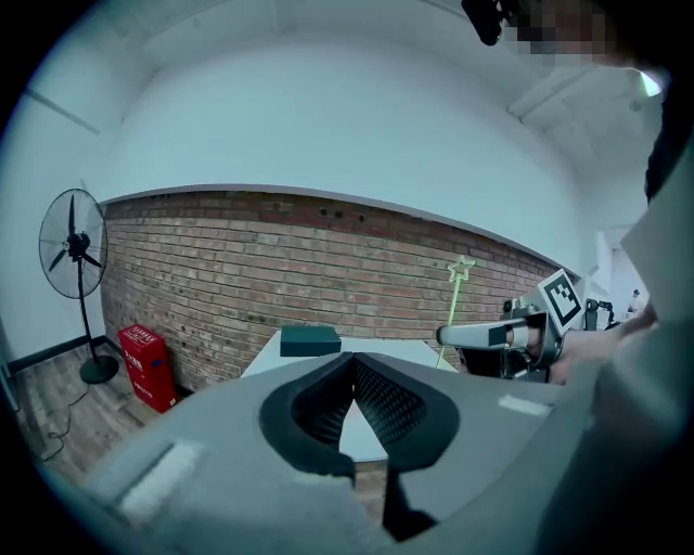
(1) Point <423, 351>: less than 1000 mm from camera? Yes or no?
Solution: yes
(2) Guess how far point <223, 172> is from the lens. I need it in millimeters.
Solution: That's 579 mm.
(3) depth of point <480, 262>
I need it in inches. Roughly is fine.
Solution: Around 35 in.
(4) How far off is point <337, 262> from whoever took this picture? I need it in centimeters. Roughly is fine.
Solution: About 80 cm.
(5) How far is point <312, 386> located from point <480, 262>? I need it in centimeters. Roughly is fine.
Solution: The distance is about 120 cm.
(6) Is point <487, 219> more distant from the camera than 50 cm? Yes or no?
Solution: yes
